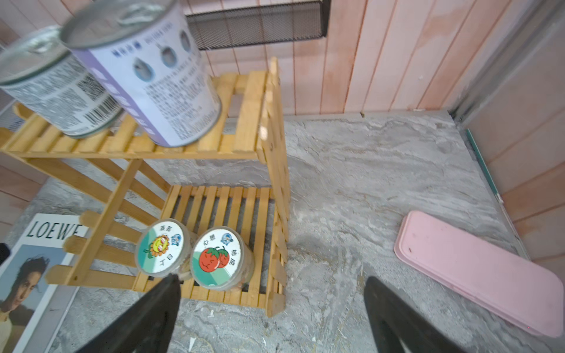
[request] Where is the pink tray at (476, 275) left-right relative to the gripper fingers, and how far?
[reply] 32 cm to the right.
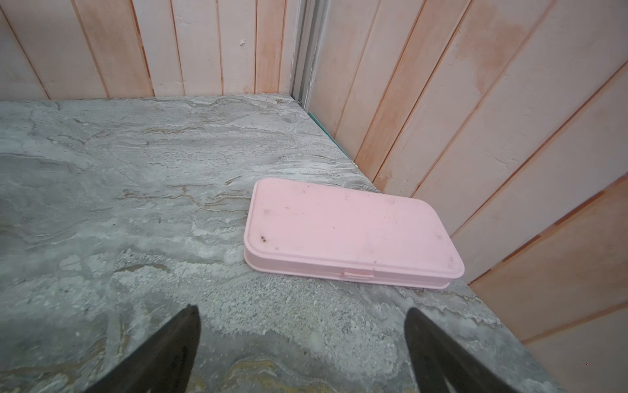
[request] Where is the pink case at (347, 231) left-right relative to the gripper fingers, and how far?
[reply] 4 cm to the right.
